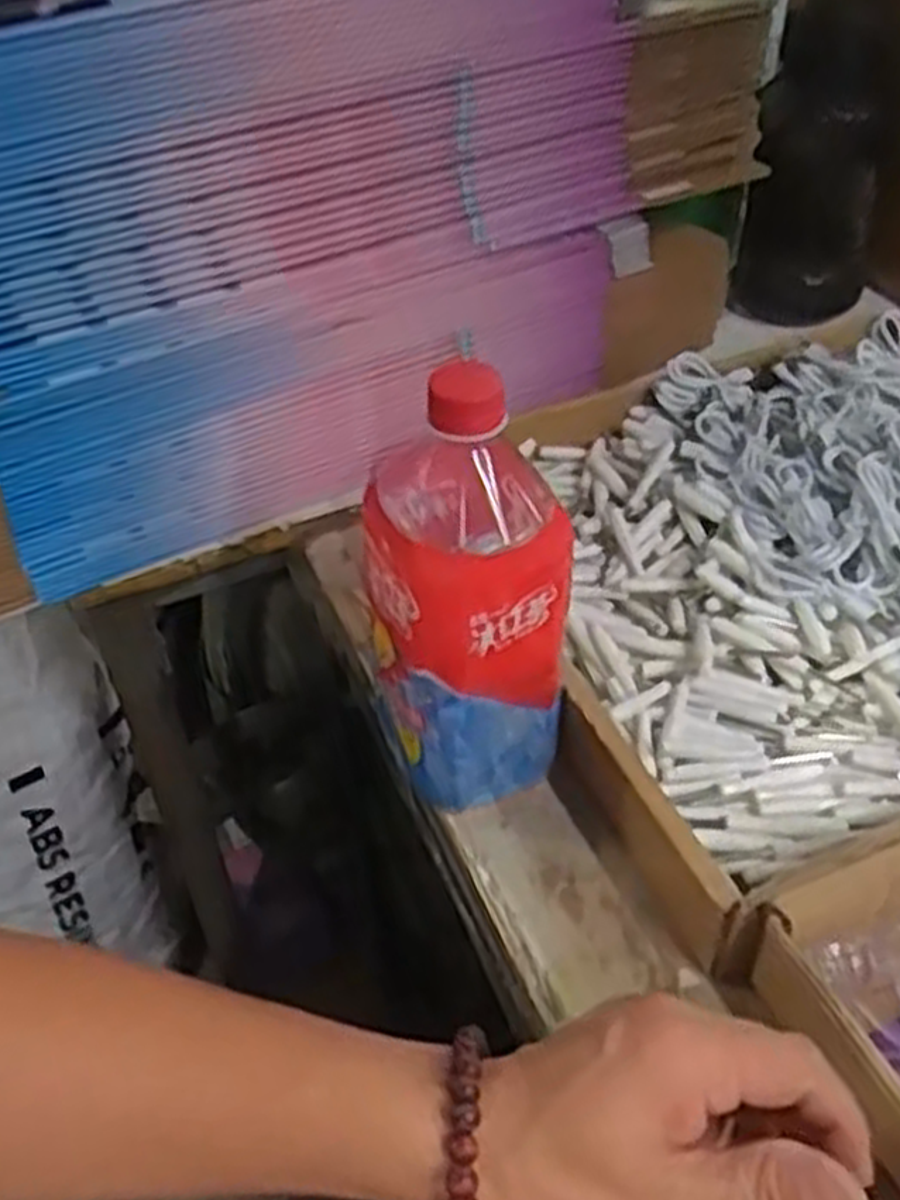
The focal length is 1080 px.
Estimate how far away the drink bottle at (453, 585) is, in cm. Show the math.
Opposite edges: (467, 359), (467, 810)
Physical span ≈ 19.9 cm
Span in pixels = 810 − 359 = 451 px
Distance = focal length × physical span ÷ span in pixels = 1080 × 19.9 ÷ 451 = 47.7 cm
